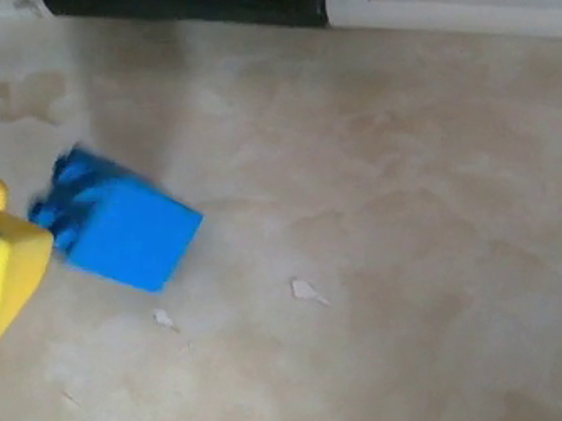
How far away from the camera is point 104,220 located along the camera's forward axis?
20.5 cm

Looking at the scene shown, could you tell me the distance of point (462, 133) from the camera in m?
0.235

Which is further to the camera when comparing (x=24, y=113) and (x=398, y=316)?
(x=24, y=113)

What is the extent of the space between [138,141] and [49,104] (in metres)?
0.051

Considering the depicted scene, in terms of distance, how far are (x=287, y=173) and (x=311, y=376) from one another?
0.076m

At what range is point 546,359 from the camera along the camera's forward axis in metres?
0.198

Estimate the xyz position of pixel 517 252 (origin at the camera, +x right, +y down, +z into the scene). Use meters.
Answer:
(0.078, 0.014, 0.213)

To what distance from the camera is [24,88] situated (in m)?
0.305

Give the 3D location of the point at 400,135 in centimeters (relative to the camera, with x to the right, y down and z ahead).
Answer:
(4.4, -2.8, 24.2)

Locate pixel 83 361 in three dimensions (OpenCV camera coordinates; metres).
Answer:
(-0.071, 0.054, 0.243)

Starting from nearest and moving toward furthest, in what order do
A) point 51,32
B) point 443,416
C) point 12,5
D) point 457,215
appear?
point 443,416 < point 457,215 < point 12,5 < point 51,32

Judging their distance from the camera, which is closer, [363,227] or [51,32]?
[363,227]

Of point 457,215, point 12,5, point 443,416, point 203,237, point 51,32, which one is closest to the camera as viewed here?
point 443,416

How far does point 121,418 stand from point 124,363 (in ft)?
0.062

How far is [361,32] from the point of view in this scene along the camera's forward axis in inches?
10.41

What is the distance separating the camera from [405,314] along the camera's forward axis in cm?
21.6

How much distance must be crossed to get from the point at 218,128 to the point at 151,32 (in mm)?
63

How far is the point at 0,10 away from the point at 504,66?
0.209 metres

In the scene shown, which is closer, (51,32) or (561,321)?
(561,321)

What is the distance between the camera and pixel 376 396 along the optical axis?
0.208m

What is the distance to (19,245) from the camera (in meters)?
0.165

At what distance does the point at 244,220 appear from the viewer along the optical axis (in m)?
0.247

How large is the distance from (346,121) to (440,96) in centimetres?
3.6
